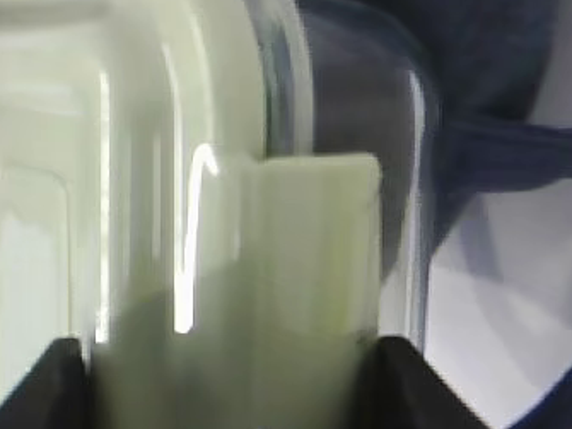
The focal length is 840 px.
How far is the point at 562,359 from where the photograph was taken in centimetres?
28.0

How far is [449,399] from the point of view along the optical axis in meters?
0.098

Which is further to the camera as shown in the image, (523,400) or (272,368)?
(523,400)

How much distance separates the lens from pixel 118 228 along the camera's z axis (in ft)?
0.310

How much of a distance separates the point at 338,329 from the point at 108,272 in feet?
0.090

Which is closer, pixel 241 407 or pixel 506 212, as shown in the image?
pixel 241 407

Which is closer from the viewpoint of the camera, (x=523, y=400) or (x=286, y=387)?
(x=286, y=387)

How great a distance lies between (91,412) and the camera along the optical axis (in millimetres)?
104

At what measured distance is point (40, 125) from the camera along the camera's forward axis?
10.9 centimetres

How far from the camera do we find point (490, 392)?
308 millimetres

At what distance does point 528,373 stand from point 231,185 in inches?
8.99

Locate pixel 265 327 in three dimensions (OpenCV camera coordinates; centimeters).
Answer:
(-0.2, 1.3, 9.3)

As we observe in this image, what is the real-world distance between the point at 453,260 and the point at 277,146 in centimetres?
24.8

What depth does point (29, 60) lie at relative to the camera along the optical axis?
0.109m

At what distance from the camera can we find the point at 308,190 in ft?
0.302

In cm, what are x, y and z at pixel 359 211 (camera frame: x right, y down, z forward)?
(0.8, 0.0, 9.6)

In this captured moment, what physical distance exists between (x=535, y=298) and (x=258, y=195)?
223 millimetres

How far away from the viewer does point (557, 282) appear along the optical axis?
0.934 ft

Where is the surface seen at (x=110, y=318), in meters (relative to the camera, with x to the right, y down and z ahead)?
(-0.021, 0.012, 0.097)
